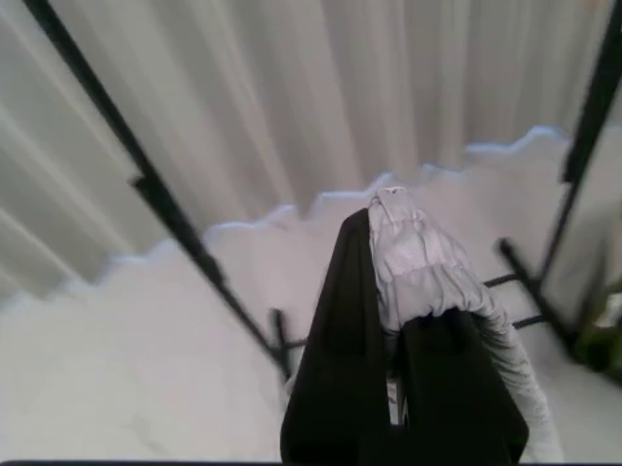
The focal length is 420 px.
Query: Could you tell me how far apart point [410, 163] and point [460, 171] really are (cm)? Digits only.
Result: 20.5
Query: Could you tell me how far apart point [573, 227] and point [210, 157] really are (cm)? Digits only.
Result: 114.5
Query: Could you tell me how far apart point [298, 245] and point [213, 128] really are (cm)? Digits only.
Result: 46.1
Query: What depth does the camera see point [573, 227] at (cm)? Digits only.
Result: 122.8
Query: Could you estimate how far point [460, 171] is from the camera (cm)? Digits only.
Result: 147.2
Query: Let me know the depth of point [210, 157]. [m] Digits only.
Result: 1.335
